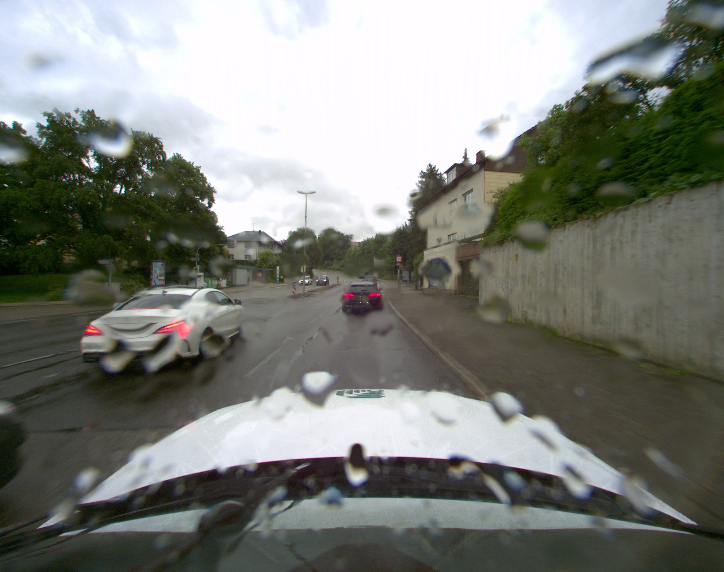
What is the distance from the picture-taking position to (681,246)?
14.6ft

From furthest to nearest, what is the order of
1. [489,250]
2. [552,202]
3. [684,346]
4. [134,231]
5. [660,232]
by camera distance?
[134,231], [489,250], [552,202], [660,232], [684,346]

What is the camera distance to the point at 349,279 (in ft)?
41.5

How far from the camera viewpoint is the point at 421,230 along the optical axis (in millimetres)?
46645

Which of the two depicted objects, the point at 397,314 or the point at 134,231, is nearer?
the point at 397,314

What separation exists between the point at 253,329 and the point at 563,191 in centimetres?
946

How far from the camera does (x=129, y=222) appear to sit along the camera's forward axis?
1019 inches

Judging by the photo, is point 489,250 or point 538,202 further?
point 489,250

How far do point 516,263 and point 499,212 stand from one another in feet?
10.4

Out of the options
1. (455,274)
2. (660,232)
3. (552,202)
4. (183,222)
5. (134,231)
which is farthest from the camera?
(183,222)

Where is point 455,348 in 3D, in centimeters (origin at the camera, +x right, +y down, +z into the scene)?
(186, 123, 592)

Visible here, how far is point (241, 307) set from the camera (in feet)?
26.2

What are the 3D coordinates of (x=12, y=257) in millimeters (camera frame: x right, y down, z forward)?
(-29383, -2424, 23892)

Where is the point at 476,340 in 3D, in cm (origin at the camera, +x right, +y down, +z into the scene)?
(258, 120, 671)

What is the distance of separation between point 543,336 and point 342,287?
306 inches

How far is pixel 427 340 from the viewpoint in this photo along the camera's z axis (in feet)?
22.8

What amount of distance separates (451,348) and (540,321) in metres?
3.59

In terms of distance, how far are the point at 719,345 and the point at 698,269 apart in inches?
41.0

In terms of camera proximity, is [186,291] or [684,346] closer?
[684,346]

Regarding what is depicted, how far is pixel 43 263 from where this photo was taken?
2239 cm

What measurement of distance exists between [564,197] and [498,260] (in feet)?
10.6

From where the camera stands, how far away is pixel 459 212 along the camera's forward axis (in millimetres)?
23786

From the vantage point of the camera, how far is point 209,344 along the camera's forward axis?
16.7 ft
